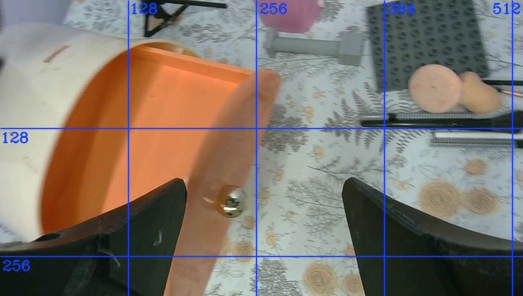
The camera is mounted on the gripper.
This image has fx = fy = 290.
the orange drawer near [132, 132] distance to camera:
266 mm
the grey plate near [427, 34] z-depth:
370 mm
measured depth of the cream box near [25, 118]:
207 mm
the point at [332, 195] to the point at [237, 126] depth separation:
175 mm
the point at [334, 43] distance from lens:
391 mm
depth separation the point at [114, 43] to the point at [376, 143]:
142 mm
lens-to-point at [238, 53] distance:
464 mm
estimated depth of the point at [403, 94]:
373 mm
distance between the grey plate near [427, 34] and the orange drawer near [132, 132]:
372 mm
